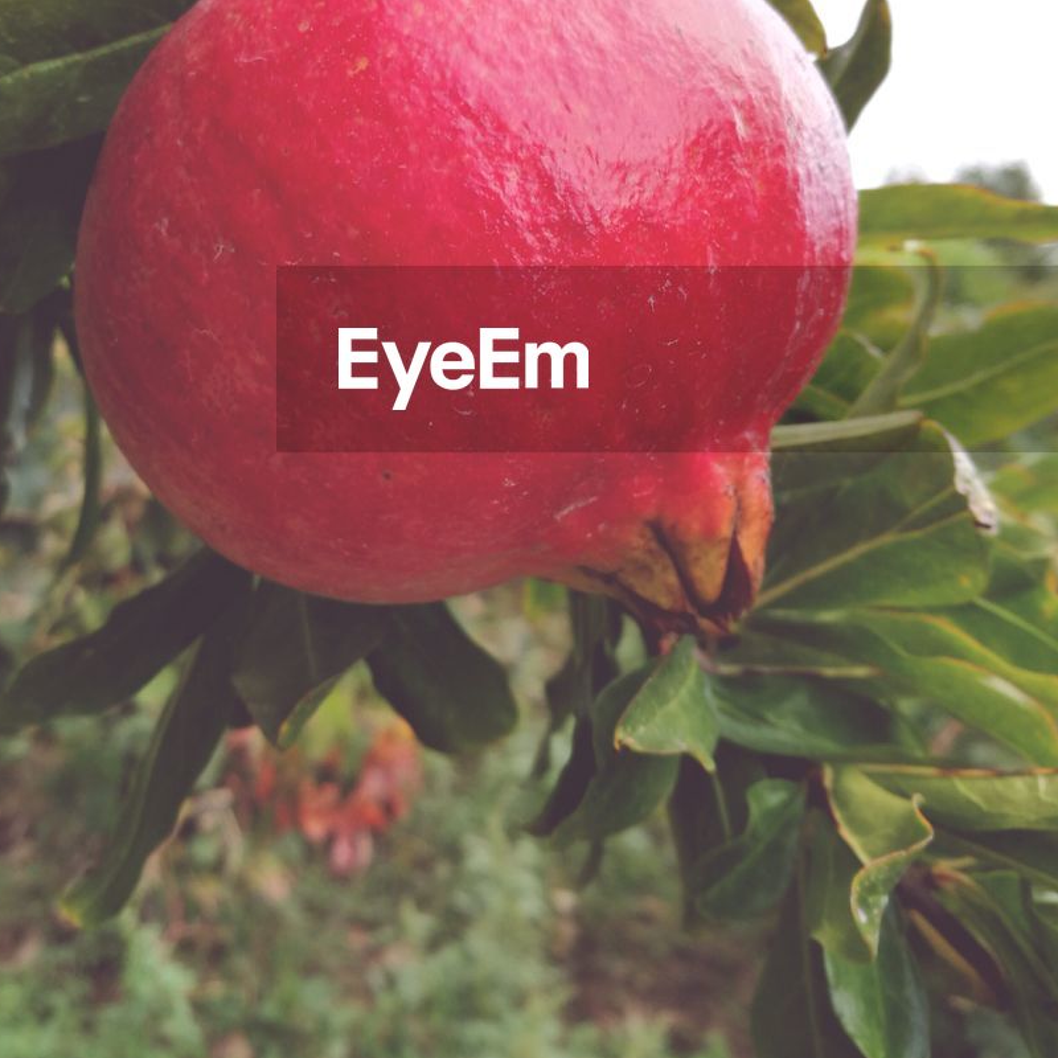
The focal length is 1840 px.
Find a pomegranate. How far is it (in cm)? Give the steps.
Pixel: (468, 171)
Edge pixels: (76, 279), (848, 212)
Size in pixels = √((848 − 76)² + (279 − 212)²) = 775 px
Physical size ≈ 8.2 cm
Depth = focal length × physical size ÷ size in pixels = 1840 × 8.2 ÷ 775 = 19.5 cm
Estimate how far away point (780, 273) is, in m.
0.20
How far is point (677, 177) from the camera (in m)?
0.19
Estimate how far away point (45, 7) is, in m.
0.20
